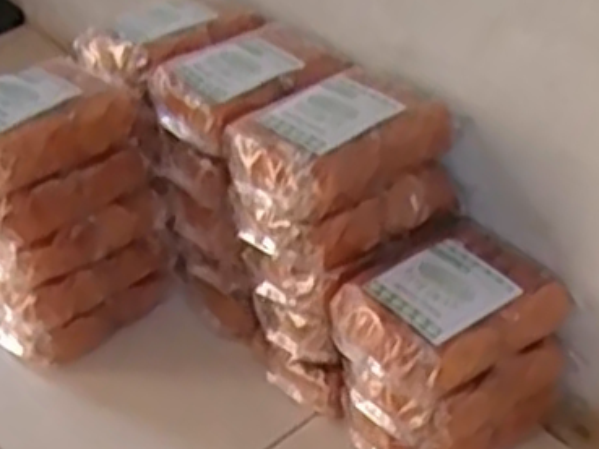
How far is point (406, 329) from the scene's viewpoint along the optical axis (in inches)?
32.61

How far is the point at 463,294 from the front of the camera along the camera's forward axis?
0.861m

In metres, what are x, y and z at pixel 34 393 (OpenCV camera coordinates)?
(-0.283, 0.181, 1.080)

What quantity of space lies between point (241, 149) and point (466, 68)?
20.8cm

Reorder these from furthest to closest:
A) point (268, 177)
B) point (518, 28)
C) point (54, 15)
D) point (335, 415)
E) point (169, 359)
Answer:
point (54, 15) → point (169, 359) → point (335, 415) → point (268, 177) → point (518, 28)

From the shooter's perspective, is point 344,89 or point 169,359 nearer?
point 344,89

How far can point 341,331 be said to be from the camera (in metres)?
0.884

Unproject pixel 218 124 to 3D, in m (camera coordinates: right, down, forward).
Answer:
(-0.075, -0.092, 0.953)

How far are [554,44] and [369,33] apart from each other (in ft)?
0.868

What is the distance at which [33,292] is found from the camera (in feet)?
3.421

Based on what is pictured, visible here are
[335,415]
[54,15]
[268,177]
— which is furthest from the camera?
[54,15]

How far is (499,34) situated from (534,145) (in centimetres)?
9.3

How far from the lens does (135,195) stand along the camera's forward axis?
1062 millimetres

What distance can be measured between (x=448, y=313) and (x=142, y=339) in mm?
418

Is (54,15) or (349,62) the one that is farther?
(54,15)

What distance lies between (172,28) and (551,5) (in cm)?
46.1

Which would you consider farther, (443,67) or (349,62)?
(349,62)

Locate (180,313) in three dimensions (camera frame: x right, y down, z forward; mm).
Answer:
(-132, 100, 1131)

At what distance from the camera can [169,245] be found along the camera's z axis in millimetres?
1154

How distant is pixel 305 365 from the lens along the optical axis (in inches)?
38.96

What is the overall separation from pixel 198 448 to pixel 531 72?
47.3 centimetres

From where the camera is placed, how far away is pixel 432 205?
3.104 feet

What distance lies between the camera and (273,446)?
97.8 cm
